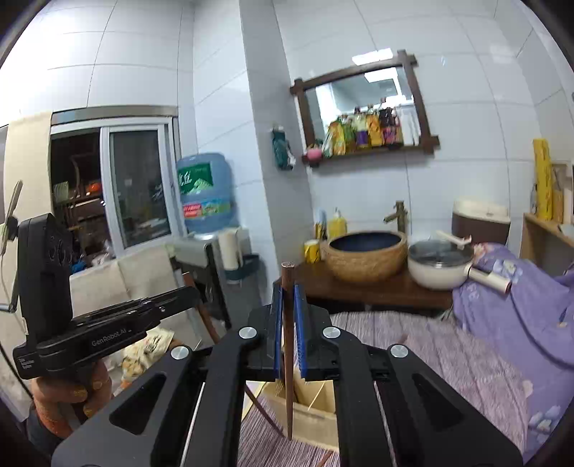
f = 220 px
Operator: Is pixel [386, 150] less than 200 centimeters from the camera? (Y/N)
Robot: Y
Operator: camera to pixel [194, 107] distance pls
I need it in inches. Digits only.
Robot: 46.7
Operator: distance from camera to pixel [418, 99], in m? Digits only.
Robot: 0.807
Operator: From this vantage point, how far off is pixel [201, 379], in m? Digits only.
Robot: 0.063
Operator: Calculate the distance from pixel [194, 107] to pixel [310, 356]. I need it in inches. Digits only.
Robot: 60.2
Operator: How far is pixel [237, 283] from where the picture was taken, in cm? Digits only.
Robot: 100.2
